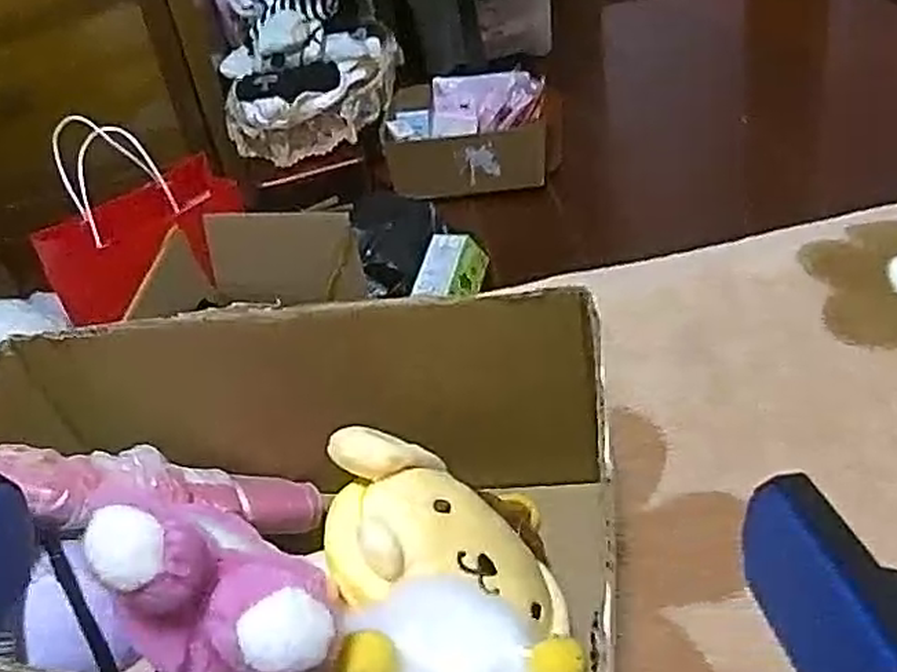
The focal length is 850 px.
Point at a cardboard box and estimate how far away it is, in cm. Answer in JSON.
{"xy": [265, 258], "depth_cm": 87.5}
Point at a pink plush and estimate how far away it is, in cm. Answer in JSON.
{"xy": [226, 612], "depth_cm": 17.9}
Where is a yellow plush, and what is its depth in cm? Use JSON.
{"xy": [409, 525], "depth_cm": 25.7}
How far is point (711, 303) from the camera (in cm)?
39.7
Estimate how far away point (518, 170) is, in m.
1.226
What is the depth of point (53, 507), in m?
0.276
